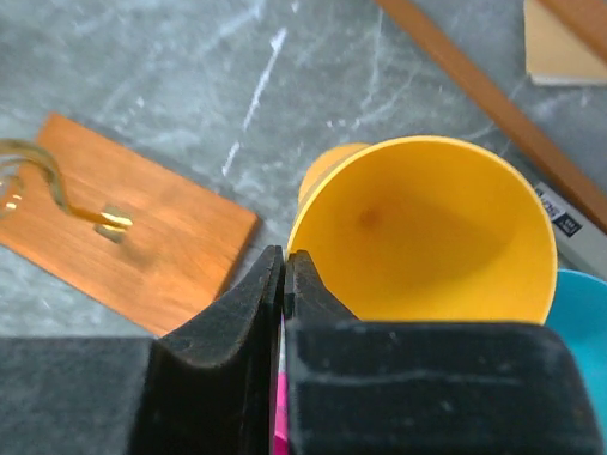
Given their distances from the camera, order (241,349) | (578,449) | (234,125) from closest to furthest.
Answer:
(578,449) → (241,349) → (234,125)

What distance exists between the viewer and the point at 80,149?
0.40 m

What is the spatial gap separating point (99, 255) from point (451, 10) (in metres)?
0.36

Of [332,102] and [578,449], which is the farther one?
[332,102]

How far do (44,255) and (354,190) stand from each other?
0.31 meters

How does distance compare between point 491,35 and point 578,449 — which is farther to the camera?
point 491,35

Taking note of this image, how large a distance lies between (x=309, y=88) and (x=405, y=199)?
0.24 m

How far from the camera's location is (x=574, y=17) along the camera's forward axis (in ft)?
0.74

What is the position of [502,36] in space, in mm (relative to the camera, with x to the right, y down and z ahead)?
(168, -162, 387)

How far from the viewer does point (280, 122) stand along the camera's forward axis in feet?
1.32

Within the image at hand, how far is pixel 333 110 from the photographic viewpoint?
398 mm

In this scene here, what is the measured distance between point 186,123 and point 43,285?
0.19 metres

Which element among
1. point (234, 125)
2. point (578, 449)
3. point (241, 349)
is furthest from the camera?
point (234, 125)

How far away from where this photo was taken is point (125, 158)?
0.39 metres

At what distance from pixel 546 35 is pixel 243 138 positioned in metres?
0.26

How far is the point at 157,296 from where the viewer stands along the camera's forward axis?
374 mm

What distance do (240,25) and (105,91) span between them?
13.7cm

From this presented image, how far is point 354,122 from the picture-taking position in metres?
0.39

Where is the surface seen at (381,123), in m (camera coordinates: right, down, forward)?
(0.065, -0.087, 0.391)

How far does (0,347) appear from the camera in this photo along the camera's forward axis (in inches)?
1.34

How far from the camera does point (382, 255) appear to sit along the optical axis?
8.09 inches

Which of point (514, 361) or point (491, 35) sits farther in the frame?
point (491, 35)

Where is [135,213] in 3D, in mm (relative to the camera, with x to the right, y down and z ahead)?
(-137, -12, 384)
